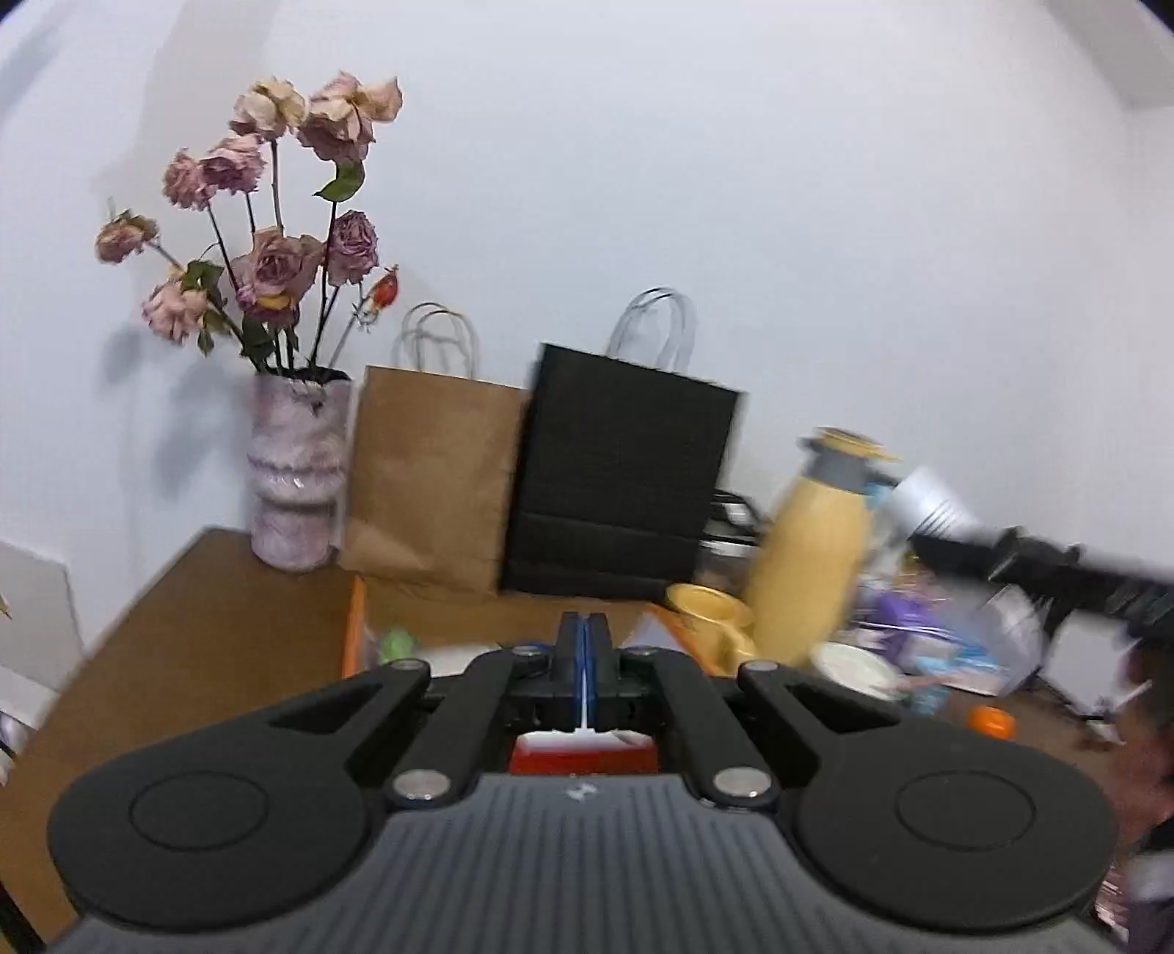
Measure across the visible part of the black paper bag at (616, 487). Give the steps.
Physical size: about 24.9 cm
Opposite edges: (517, 464), (709, 509)
Size in pixels = sqrt((709 - 517)^2 + (509 - 464)^2) = 197 px
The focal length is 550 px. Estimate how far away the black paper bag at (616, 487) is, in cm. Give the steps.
Distance = focal length * physical size / size in pixels = 550 * 24.9 / 197 = 69.5 cm
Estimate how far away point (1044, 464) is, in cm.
100.4
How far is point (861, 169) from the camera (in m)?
0.710
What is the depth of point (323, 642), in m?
0.498
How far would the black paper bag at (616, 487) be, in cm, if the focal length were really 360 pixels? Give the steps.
Distance = focal length * physical size / size in pixels = 360 * 24.9 / 197 = 45.5 cm
